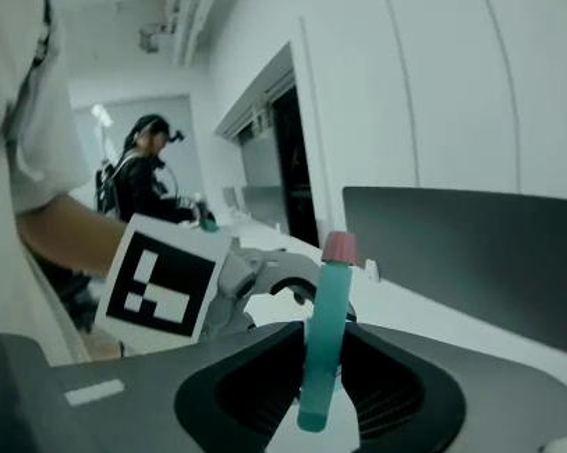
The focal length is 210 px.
Between point (173, 50) and point (413, 321), what's closest to the camera? Answer: point (413, 321)
Can you see the pink nozzle? True or false? Answer: True
What's the z-distance of point (328, 310) from the camera, in m? Round it. Digits only. Answer: 0.10
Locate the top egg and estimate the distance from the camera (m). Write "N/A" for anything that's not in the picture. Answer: N/A
